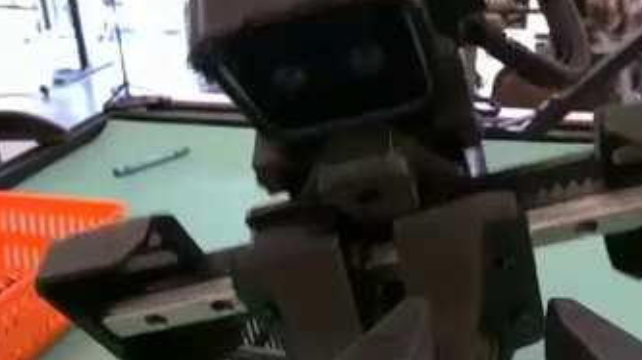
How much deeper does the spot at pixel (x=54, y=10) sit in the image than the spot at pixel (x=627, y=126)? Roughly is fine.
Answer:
147 inches
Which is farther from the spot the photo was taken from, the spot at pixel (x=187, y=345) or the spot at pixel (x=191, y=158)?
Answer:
the spot at pixel (x=191, y=158)
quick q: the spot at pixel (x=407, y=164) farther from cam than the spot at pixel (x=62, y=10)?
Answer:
no
